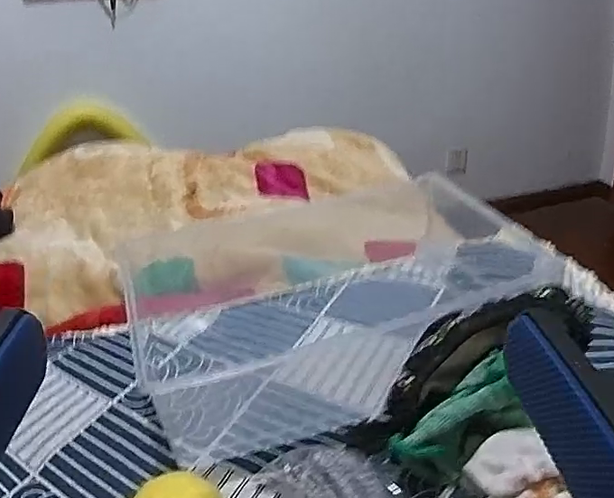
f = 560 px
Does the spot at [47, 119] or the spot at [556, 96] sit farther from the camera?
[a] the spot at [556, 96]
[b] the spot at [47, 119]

[a] the spot at [556, 96]

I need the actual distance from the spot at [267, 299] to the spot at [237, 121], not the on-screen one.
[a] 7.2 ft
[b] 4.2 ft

[b] 4.2 ft

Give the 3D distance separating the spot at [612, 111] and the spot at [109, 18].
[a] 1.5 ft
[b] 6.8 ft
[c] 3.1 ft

[b] 6.8 ft

